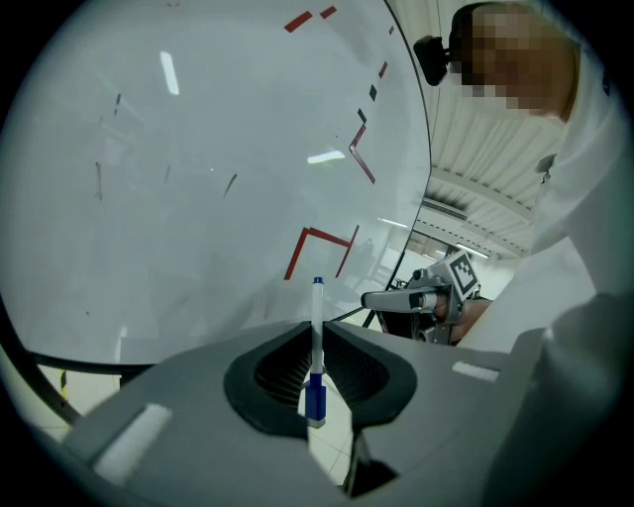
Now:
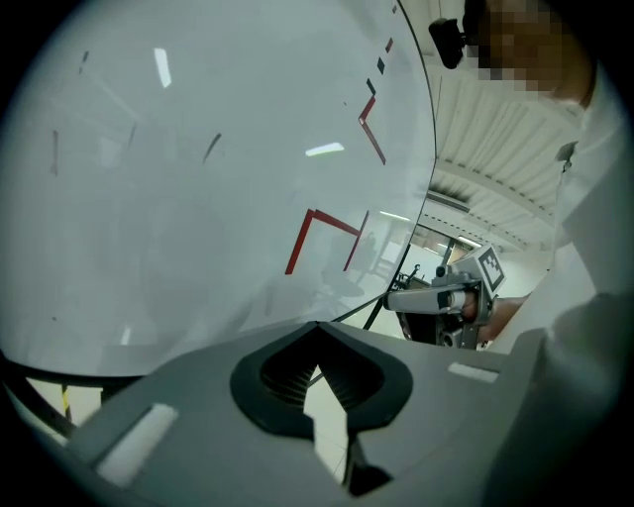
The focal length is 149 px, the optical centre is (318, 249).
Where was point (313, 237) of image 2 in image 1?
[309, 248]
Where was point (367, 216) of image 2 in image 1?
[357, 230]
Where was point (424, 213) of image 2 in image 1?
[422, 221]
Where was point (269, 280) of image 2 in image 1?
[269, 285]
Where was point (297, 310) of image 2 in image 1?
[295, 312]
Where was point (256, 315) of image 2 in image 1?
[259, 313]
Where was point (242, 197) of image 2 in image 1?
[253, 221]
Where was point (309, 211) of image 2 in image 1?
[304, 229]
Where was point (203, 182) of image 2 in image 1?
[224, 210]
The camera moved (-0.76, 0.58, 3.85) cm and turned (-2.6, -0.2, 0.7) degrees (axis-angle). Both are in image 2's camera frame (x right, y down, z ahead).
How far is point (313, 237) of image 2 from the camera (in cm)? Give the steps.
Same point in image 1: (309, 248)
Lens distortion: small
Without the rotation = (309, 248) rotated by (2.6, 0.2, -0.7) degrees = (309, 241)
Shift in x = 309 − 313 = -4 px, too small to triangulate
Estimated depth ≈ 18.6 cm
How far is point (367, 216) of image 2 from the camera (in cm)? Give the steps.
Same point in image 1: (357, 230)
Lens distortion: small
Without the rotation = (357, 230) rotated by (2.6, 0.2, -0.7) degrees = (358, 223)
Shift in x = 358 − 367 = -9 px, too small to triangulate
Estimated depth ≈ 27.1 cm
